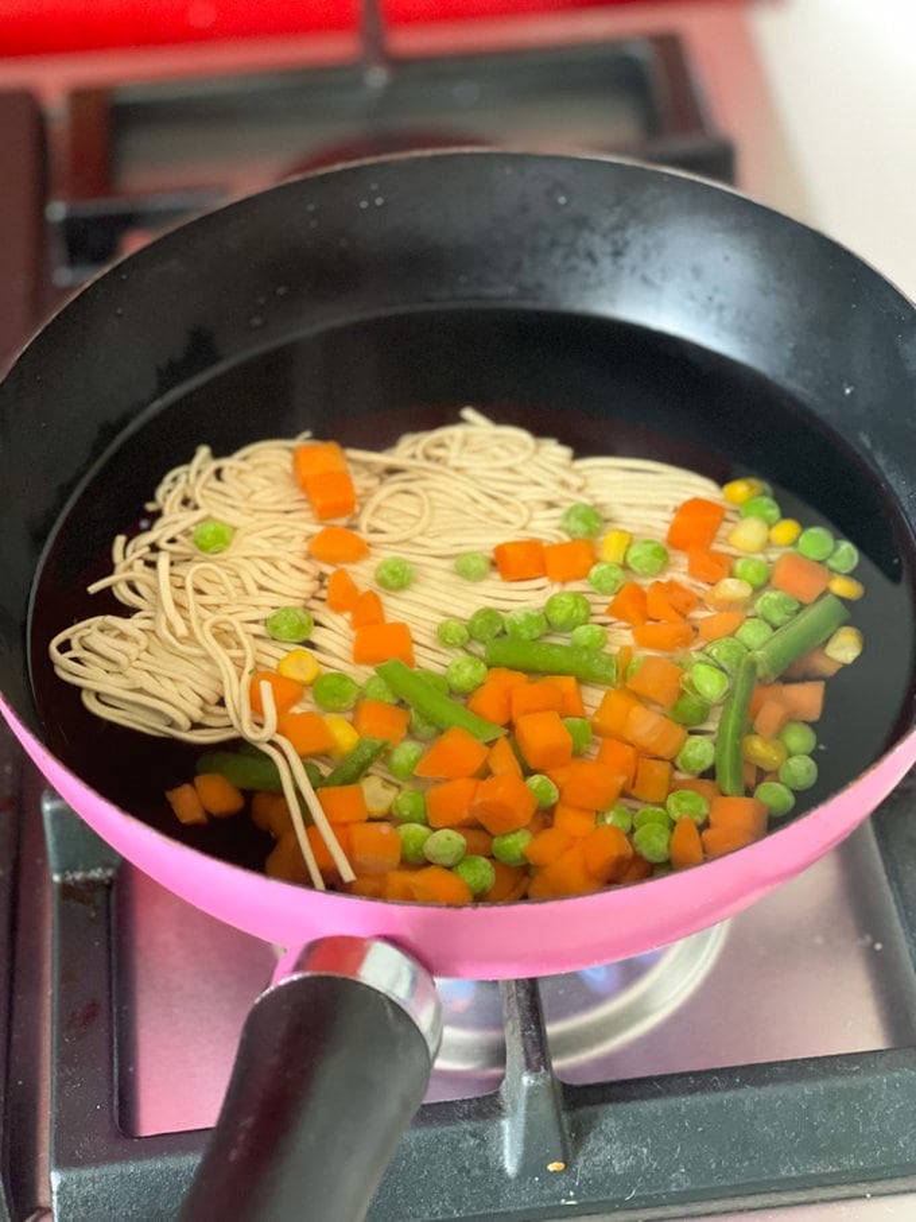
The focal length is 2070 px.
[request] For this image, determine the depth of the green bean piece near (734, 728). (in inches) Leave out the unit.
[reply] 18.0
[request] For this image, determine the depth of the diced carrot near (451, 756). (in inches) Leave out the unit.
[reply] 17.8
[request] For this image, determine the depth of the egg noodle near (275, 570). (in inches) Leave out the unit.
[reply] 19.7
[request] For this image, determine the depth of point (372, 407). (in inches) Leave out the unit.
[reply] 21.1
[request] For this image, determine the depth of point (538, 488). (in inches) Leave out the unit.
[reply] 20.3
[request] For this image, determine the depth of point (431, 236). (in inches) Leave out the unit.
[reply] 21.7
